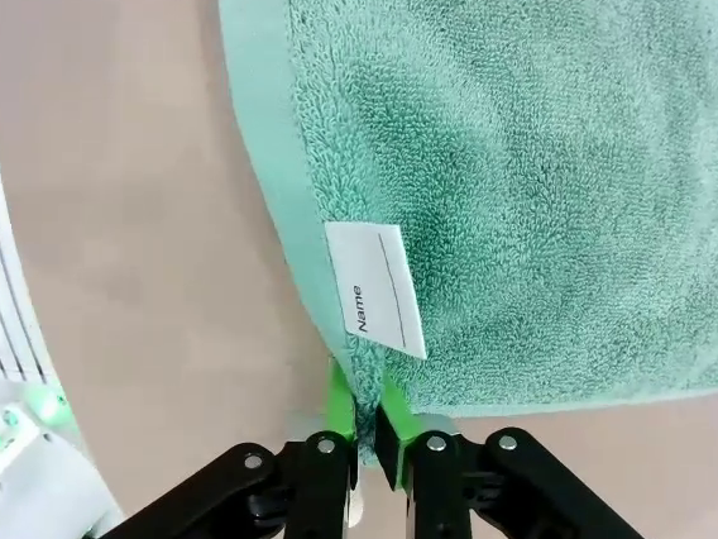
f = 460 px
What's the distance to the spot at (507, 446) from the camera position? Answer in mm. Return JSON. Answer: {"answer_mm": 101}
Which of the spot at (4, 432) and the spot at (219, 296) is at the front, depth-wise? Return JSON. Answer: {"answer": "spot at (219, 296)"}
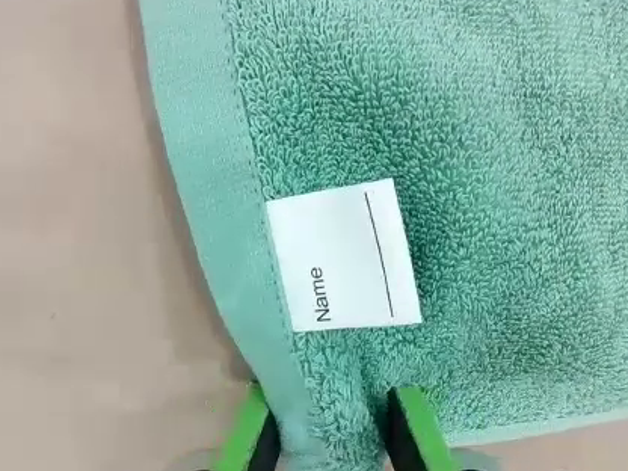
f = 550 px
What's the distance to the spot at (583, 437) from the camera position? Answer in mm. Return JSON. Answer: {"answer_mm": 157}
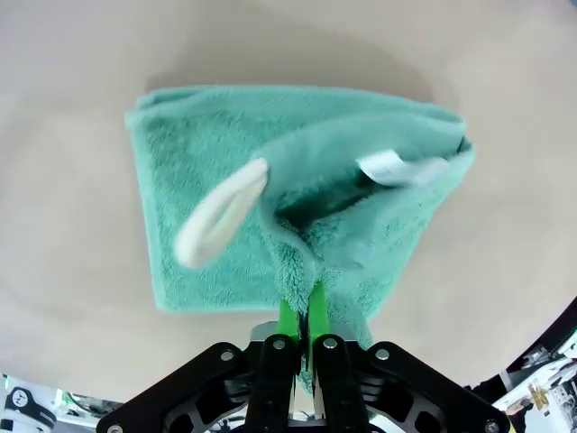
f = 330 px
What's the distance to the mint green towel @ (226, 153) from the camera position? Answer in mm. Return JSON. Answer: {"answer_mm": 172}
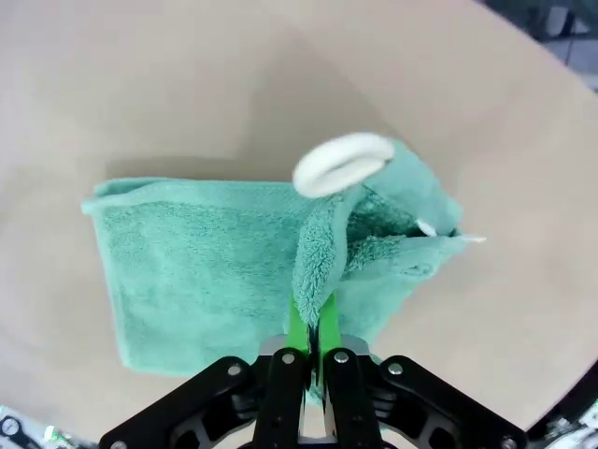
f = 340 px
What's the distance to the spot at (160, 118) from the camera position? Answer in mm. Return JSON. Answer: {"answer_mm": 173}
